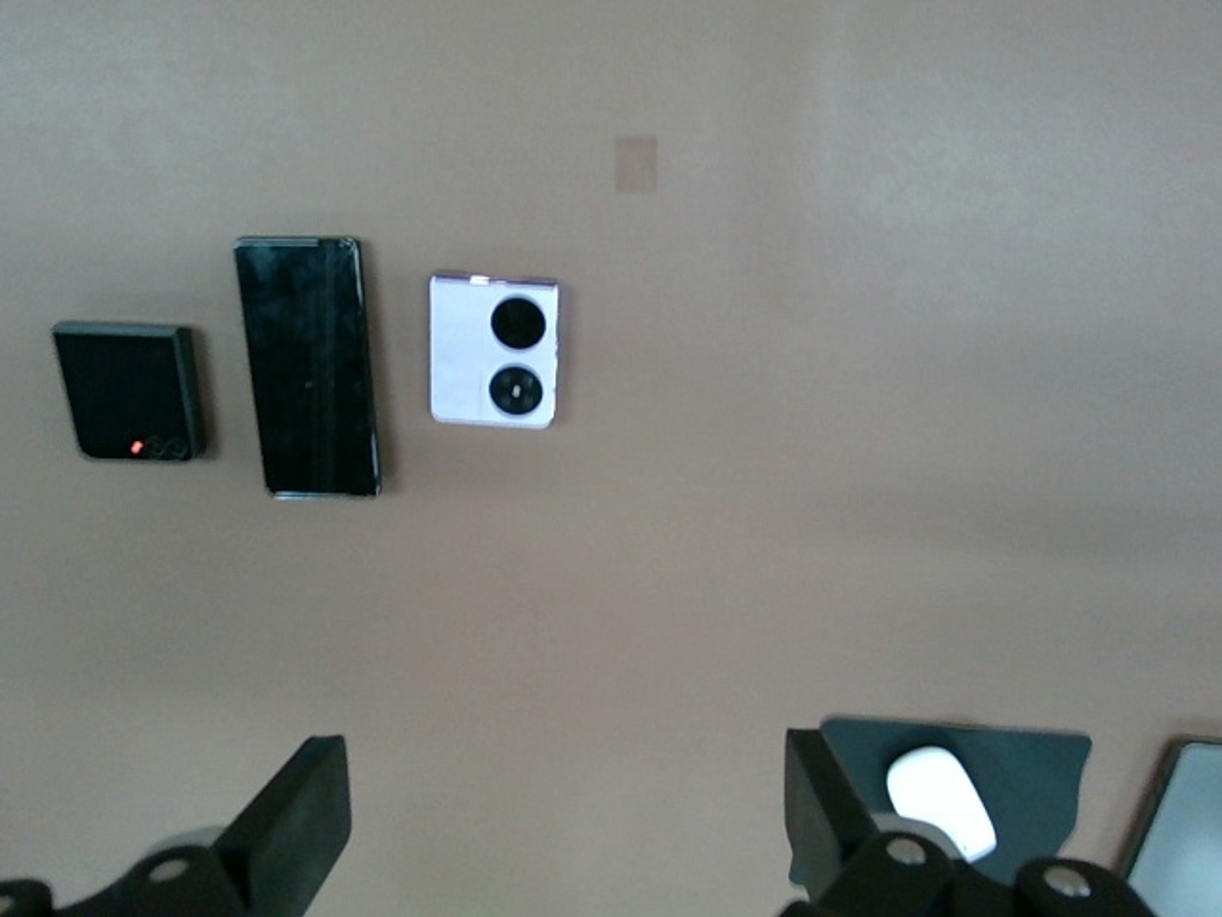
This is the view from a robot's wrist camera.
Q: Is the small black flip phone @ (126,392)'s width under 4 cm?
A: No
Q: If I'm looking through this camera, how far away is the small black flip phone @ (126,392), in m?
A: The small black flip phone @ (126,392) has a depth from the camera of 0.443 m.
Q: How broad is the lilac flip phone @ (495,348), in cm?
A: The real width of the lilac flip phone @ (495,348) is roughly 7.6 cm.
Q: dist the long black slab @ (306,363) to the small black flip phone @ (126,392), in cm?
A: The actual distance between the long black slab @ (306,363) and the small black flip phone @ (126,392) is close to 11.1 cm.
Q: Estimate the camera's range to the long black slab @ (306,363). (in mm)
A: Along the camera's viewing axis, the long black slab @ (306,363) is 441 mm out.
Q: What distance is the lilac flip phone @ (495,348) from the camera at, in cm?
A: The estimated depth of the lilac flip phone @ (495,348) from the camera is 43.6 cm.
